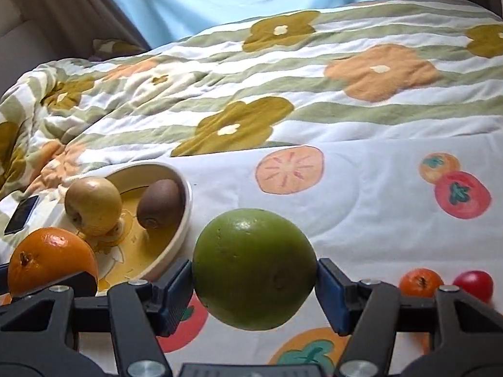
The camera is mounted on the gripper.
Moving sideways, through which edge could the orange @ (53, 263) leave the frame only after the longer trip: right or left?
right
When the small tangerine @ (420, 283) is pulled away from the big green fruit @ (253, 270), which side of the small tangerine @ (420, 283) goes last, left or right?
left
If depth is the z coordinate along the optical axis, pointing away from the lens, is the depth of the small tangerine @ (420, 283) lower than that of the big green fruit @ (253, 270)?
no
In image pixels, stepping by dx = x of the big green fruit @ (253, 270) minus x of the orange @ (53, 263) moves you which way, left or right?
right
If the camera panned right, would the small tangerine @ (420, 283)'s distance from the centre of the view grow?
no
